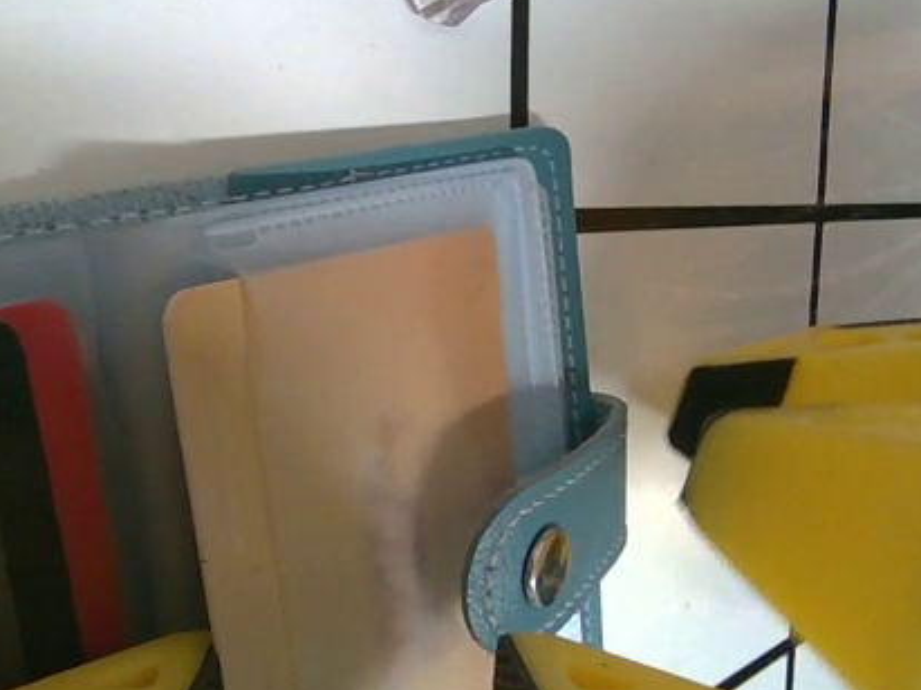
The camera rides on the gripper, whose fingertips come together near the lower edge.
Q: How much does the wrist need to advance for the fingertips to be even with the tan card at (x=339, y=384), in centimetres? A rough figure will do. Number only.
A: 1
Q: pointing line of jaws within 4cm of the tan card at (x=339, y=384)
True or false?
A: True.
